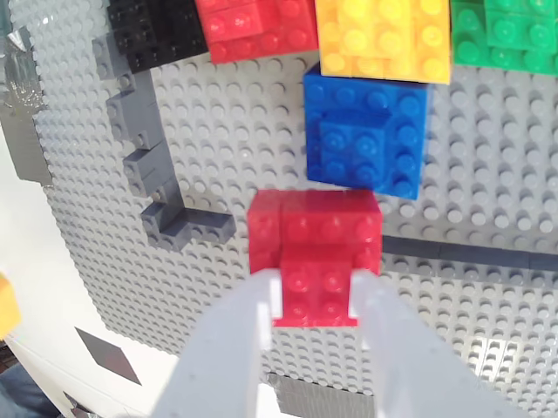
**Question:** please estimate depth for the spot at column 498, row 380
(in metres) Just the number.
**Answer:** 0.188

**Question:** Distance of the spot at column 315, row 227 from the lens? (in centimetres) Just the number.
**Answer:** 11.5

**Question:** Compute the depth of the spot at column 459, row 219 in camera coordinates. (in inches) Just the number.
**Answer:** 6.0

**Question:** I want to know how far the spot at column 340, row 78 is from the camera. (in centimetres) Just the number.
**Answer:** 12.5

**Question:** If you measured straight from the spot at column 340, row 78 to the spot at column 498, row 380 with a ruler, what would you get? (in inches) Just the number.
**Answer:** 6.2

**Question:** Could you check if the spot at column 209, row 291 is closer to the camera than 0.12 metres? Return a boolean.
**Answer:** false

